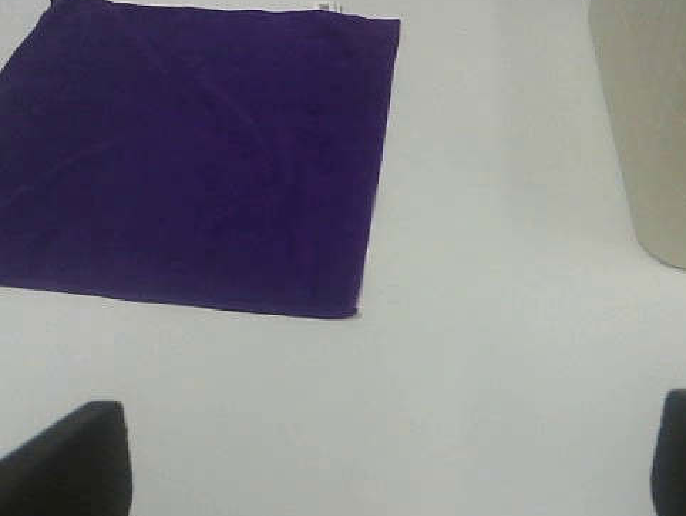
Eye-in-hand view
the surface at (285, 324) depth value: 44.5cm.
the surface at (387, 493) depth value: 37.3cm.
the surface at (470, 311) depth value: 44.4cm.
the surface at (81, 186) depth value: 52.9cm.
